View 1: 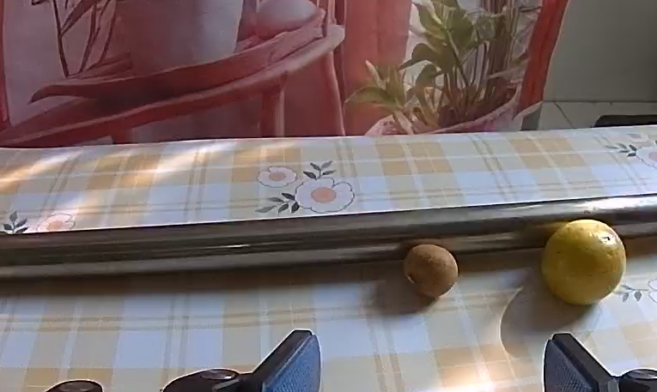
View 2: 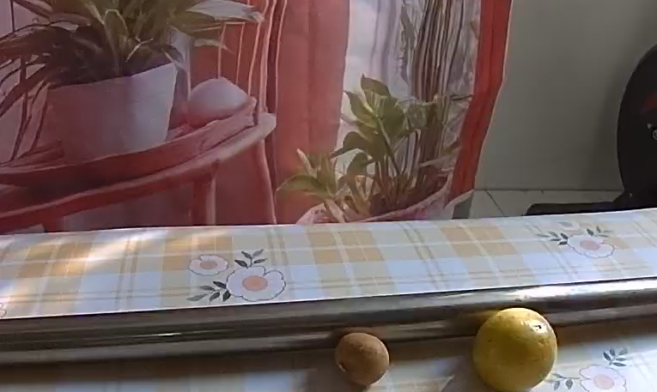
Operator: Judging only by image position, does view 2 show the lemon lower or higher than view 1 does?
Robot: Lower.
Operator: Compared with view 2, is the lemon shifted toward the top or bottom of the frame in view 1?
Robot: Top.
